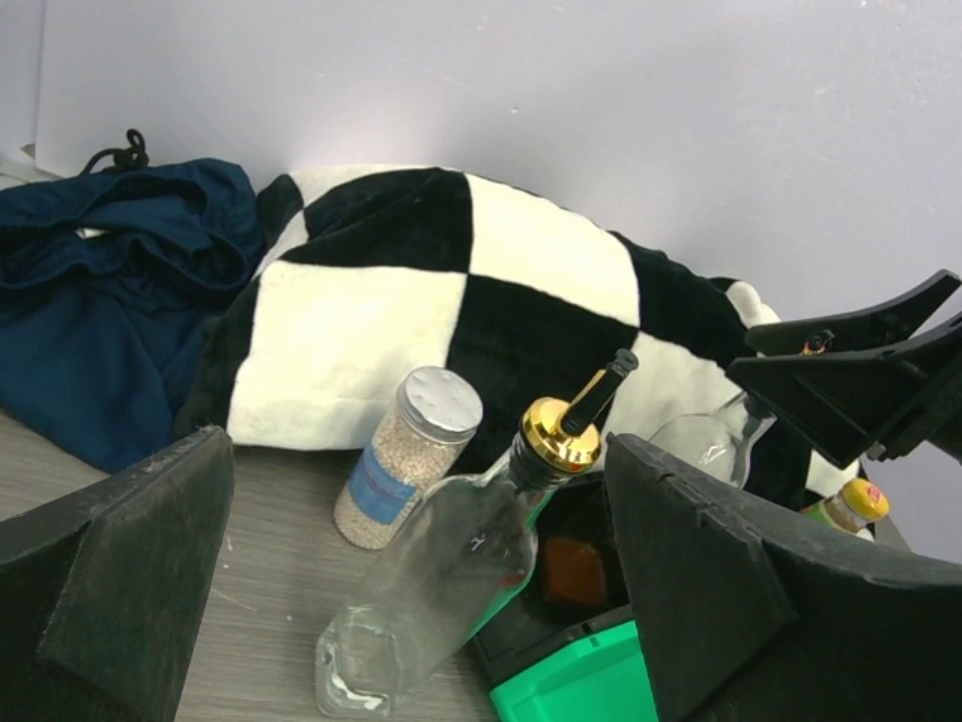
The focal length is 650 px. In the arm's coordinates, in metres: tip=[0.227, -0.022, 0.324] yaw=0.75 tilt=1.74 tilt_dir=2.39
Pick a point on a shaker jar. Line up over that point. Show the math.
Shaker jar: pixel (426, 429)
Spot straight below the gripper: below the image
Offset right in the image ~ 0.077 m
Offset up in the image ~ 0.188 m
Image right, in the arm's axes = (cos(yaw), sin(yaw)) = (cos(0.75), sin(0.75)) = (0.732, 0.682)
Image up, in the arm's axes = (-sin(yaw), cos(yaw)) = (-0.682, 0.732)
Move = offset right * image right + offset up * image up = 0.077 * (0.732, 0.682) + 0.188 * (-0.682, 0.732) = (-0.072, 0.190) m
New position = tip + move = (0.227, -0.022) + (-0.072, 0.190) = (0.155, 0.168) m
Length of the move = sqrt((-0.072)**2 + 0.190**2) = 0.203 m
Already lined up (within 0.02 m)? 0.203 >= 0.02, so no
